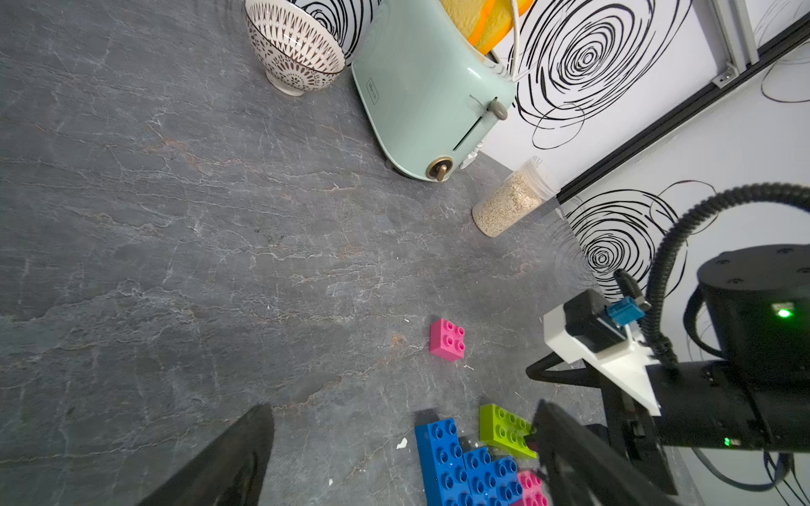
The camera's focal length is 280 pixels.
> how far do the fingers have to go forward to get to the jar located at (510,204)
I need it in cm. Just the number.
36.2
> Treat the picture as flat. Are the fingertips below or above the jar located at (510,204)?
below
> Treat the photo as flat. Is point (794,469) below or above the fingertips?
below
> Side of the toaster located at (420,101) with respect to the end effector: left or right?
right
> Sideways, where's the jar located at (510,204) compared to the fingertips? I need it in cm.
right 16.7
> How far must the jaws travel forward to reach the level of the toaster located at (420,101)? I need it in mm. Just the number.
323
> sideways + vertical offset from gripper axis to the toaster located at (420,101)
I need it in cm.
right 2.3; up 9.0
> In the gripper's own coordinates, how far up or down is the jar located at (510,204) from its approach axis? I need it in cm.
down 4.3
